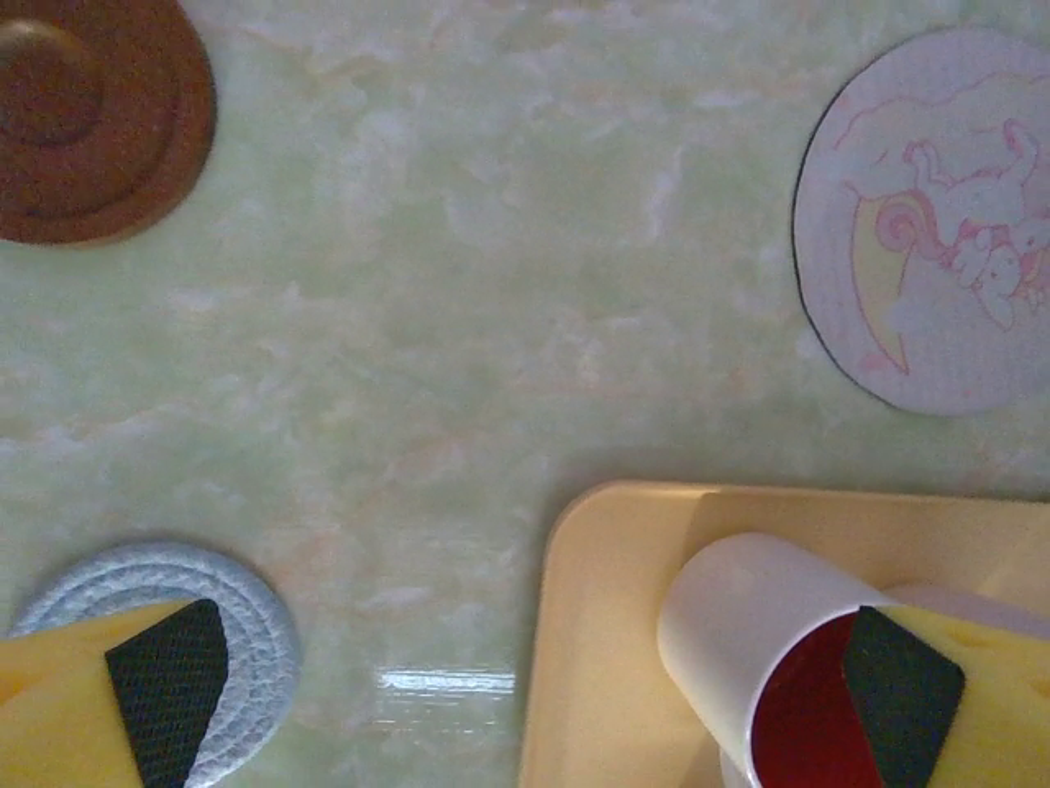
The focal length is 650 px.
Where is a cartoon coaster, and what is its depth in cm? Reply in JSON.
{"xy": [924, 197], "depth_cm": 29.7}
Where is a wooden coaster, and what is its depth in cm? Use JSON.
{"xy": [107, 89], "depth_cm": 22.3}
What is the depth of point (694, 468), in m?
0.291
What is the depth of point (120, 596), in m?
0.245
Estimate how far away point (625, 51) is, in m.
0.263
